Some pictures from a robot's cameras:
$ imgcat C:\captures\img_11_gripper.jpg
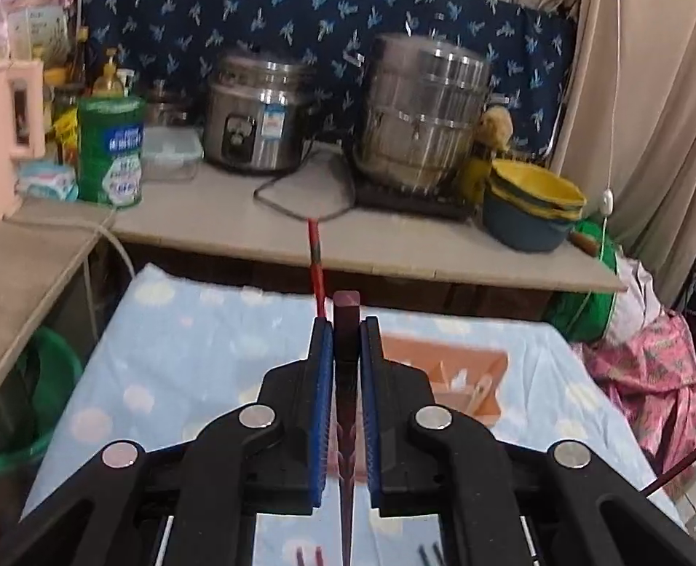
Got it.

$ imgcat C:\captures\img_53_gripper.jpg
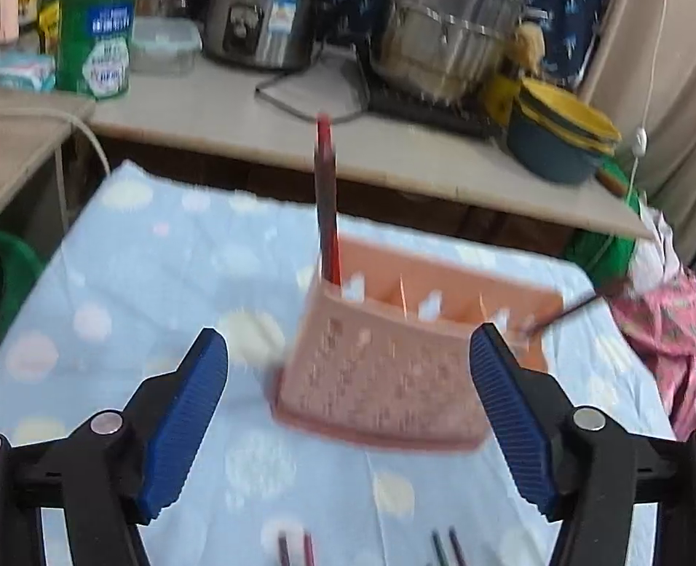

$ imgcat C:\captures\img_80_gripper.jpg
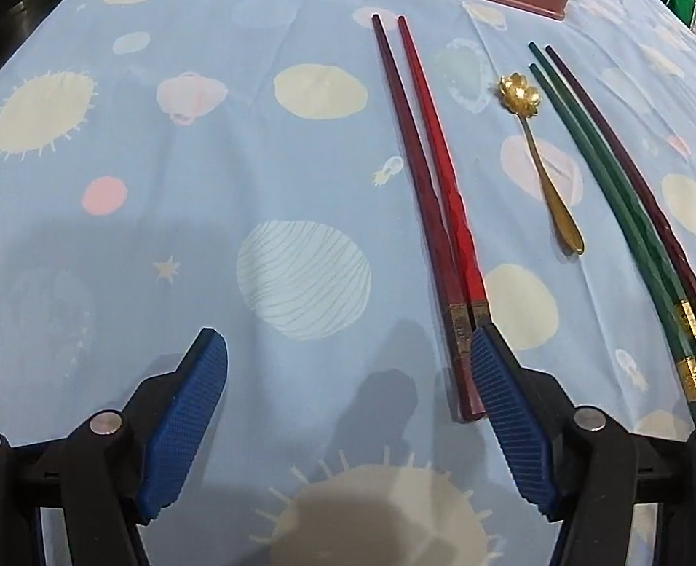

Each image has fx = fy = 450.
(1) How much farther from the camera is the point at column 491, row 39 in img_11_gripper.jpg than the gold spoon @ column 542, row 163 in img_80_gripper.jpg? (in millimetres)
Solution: 896 mm.
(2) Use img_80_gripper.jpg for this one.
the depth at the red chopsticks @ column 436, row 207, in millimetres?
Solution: Roughly 175 mm.
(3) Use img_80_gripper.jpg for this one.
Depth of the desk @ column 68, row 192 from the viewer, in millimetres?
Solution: Roughly 156 mm.
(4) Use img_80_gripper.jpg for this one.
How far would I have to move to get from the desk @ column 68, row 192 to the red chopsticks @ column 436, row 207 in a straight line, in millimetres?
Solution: Roughly 152 mm.
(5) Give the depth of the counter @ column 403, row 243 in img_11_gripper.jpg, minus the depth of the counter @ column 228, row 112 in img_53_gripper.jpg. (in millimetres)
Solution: 193 mm.
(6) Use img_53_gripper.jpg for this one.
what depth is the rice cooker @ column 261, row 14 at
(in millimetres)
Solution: Roughly 710 mm.
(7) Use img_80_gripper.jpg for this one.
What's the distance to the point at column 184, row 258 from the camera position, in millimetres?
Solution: Roughly 151 mm.
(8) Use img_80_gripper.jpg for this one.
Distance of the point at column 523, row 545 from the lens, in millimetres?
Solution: Roughly 116 mm.
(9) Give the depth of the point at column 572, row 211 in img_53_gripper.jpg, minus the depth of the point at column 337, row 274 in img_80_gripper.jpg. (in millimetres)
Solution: 582 mm.
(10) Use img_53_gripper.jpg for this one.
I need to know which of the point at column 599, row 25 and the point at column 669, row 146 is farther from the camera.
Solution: The point at column 669, row 146.
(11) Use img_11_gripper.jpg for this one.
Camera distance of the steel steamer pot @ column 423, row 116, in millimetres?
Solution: Roughly 839 mm.
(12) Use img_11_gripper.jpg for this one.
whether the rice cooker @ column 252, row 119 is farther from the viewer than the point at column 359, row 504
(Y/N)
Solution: Y.
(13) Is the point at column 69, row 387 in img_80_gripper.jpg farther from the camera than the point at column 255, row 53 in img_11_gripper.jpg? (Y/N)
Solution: N.
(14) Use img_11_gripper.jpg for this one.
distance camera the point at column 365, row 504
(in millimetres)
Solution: Roughly 398 mm.
